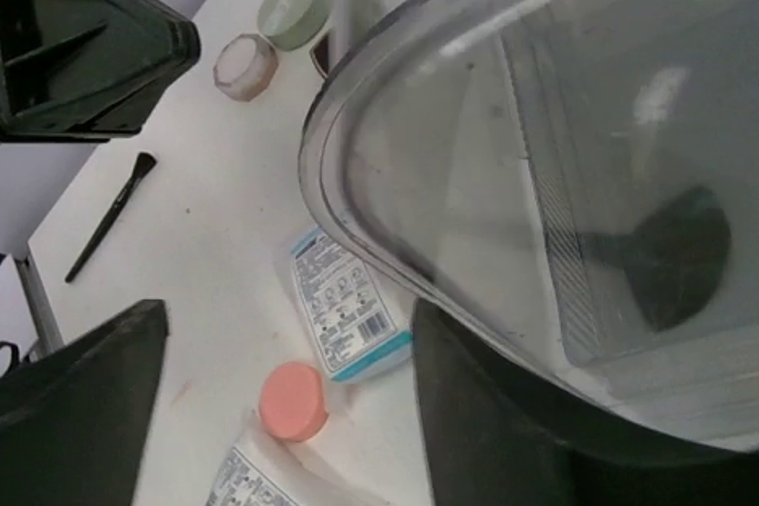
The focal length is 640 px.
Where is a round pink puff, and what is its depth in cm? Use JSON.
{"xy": [291, 405], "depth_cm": 45.2}
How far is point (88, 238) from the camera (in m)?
0.753
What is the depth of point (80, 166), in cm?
86.7
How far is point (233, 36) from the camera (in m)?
0.725
